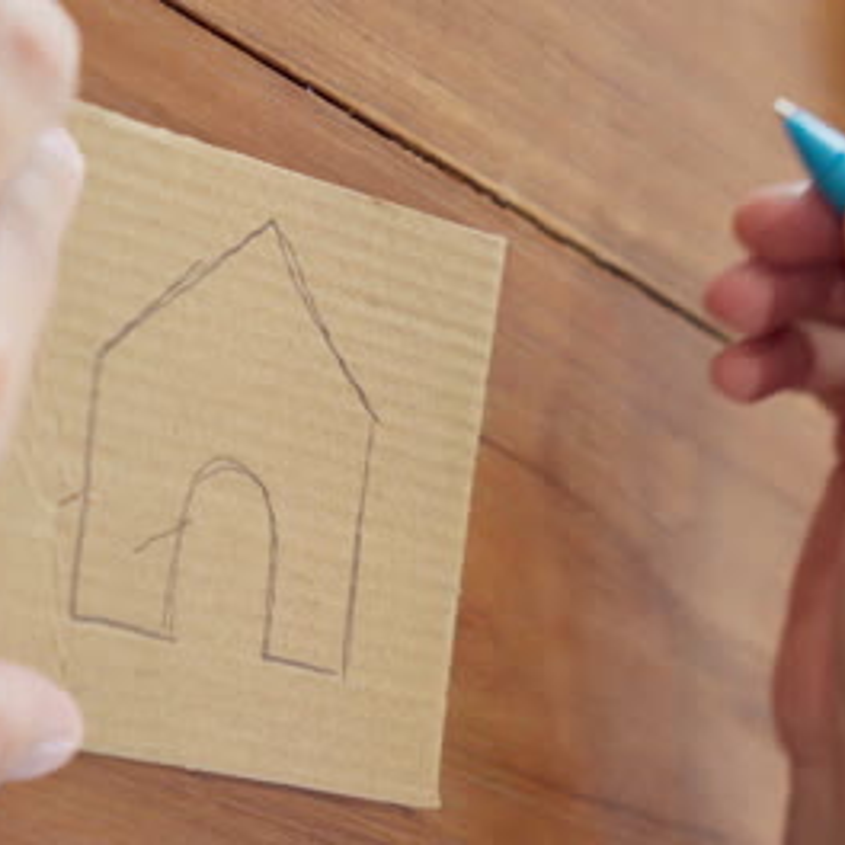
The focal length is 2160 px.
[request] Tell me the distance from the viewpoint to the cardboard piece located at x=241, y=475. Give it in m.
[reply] Depth: 0.355 m.
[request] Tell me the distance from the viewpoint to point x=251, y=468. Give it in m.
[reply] Depth: 0.357 m.
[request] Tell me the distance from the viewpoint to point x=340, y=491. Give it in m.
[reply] Depth: 0.366 m.
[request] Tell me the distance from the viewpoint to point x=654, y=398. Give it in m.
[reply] Depth: 0.420 m.
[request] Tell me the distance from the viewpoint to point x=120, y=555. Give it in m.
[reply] Depth: 0.344 m.
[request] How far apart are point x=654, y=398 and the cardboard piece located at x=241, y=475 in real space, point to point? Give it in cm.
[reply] Best guess: 10.2 cm.
